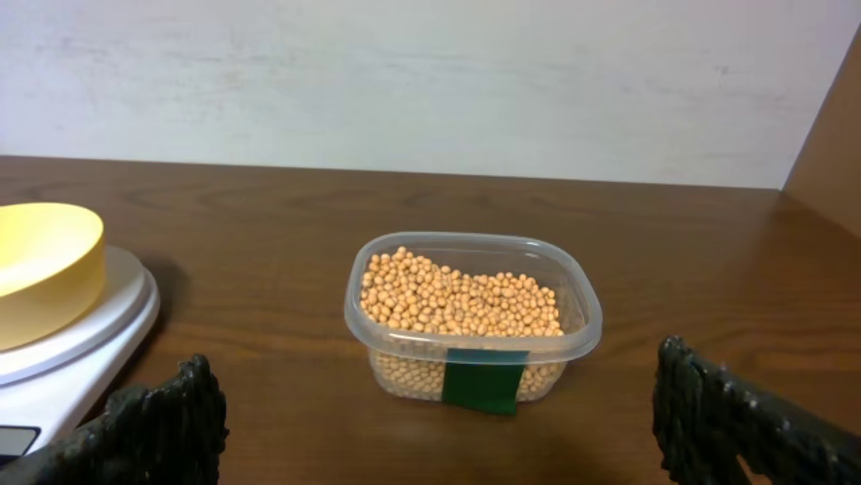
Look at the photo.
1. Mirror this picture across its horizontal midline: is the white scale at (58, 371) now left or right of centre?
Left
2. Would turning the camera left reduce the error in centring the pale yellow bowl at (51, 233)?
Yes
